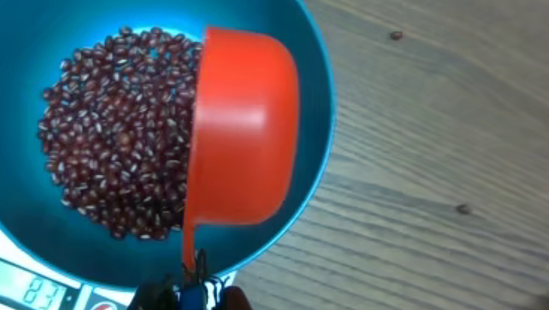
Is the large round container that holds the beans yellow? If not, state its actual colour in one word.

Blue

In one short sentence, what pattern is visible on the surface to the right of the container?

The surface displays a wood-grain pattern of fine streaks.

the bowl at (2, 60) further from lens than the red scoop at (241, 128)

Yes.

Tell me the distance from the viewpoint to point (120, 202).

24.6 centimetres.

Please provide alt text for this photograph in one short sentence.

A red scoop is held over a blue bowl of dark reddish-brown beans on a wood-grain surface.

